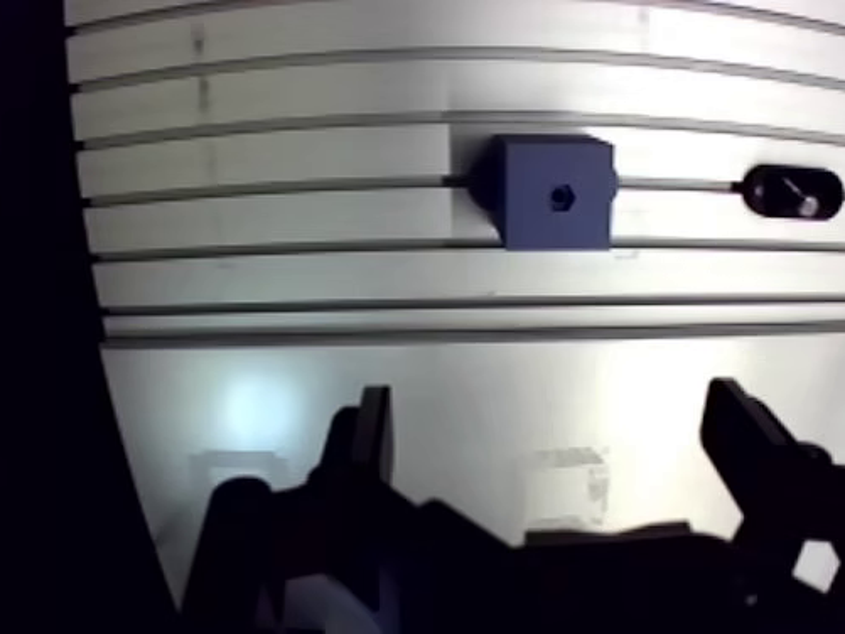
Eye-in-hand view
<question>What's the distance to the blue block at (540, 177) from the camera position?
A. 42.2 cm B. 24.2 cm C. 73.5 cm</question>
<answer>A. 42.2 cm</answer>
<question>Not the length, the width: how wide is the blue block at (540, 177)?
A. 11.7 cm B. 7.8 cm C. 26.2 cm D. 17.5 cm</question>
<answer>B. 7.8 cm</answer>
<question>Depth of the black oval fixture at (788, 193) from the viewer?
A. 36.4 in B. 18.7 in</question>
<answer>B. 18.7 in</answer>
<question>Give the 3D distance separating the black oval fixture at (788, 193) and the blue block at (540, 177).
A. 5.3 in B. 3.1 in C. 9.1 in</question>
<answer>C. 9.1 in</answer>
